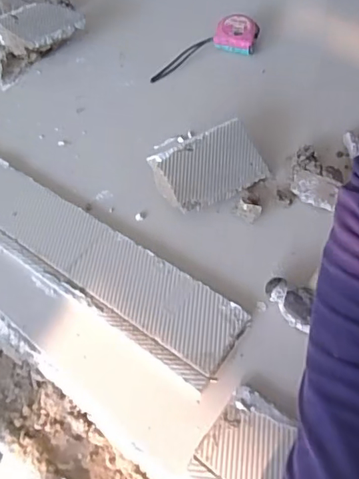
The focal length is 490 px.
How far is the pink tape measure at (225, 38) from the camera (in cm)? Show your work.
Endpoints: (152, 76), (256, 44)
Real size ≈ 17.5 cm
Size in the image = √((256 − 152)² + (76 − 44)²) = 109 px
Depth = focal length × real size / size in the image = 490 × 17.5 / 109 = 78.7 cm
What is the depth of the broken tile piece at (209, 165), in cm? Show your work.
Endpoints: (157, 186), (257, 148)
Real size ≈ 13.4 cm
Size in the image = √((257 − 157)² + (186 − 148)²) = 107 px
Depth = focal length × real size / size in the image = 490 × 13.4 / 107 = 61.4 cm
